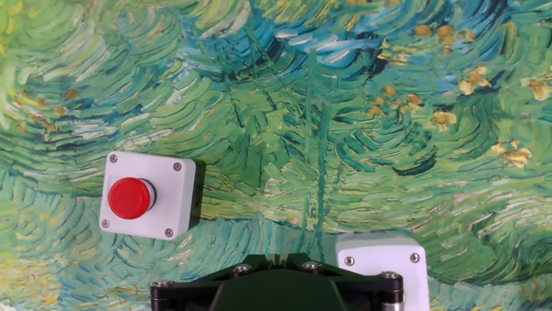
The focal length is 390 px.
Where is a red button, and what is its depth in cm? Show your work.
Position in the image: (131, 197)
Edges: (108, 198), (154, 198)
Size in pixels = 154 - 108 = 46 px
True size ≈ 3.7 cm
Depth = focal length * true size / size in pixels = 390 * 3.7 / 46 = 31.4 cm
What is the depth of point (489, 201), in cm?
38.4
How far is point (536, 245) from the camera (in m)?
0.380
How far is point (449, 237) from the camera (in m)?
0.388
